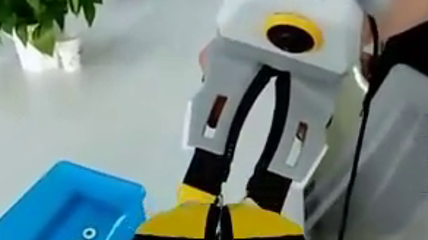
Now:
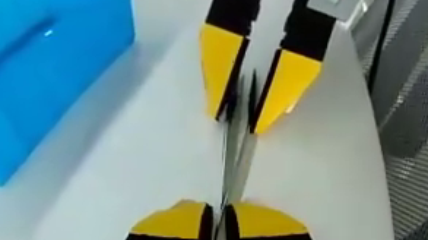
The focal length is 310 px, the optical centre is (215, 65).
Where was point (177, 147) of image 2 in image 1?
out of view
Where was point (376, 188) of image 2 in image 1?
out of view
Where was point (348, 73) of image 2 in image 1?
hidden
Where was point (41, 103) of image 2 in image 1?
out of view
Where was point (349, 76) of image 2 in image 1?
hidden
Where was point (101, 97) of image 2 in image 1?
out of view
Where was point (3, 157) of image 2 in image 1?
out of view
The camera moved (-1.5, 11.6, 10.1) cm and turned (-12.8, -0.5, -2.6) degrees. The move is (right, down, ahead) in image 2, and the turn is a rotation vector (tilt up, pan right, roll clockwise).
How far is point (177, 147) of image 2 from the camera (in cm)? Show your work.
In image 1: out of view, so can't triangulate
Depth ≈ 15.3 cm
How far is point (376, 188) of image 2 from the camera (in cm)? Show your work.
In image 1: out of view, so can't triangulate
Depth ≈ 13.0 cm
